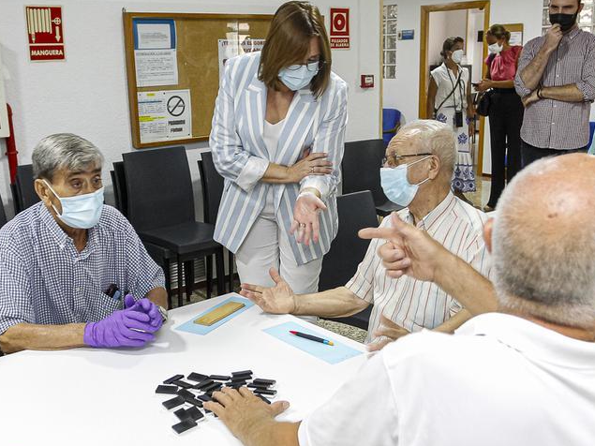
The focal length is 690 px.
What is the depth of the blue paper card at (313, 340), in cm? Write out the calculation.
Endpoints: (263, 329), (363, 352)
Real size: about 27.8 cm
Apparent size = sqrt((363 - 263)^2 + (352 - 329)^2) = 103 px
Distance from the camera = focal length * real size / apparent size = 690 * 27.8 / 103 = 186.2 cm
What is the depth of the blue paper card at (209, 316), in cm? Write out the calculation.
Endpoints: (187, 332), (246, 299)
Real size: about 19.9 cm
Apparent size = sqrt((246 - 187)^2 + (332 - 299)^2) = 68 px
Distance from the camera = focal length * real size / apparent size = 690 * 19.9 / 68 = 201.9 cm
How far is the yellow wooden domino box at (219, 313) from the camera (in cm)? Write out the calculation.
Endpoints: (198, 325), (239, 301)
Real size: about 14.5 cm
Apparent size = sqrt((239 - 198)^2 + (325 - 301)^2) = 48 px
Distance from the camera = focal length * real size / apparent size = 690 * 14.5 / 48 = 208.4 cm
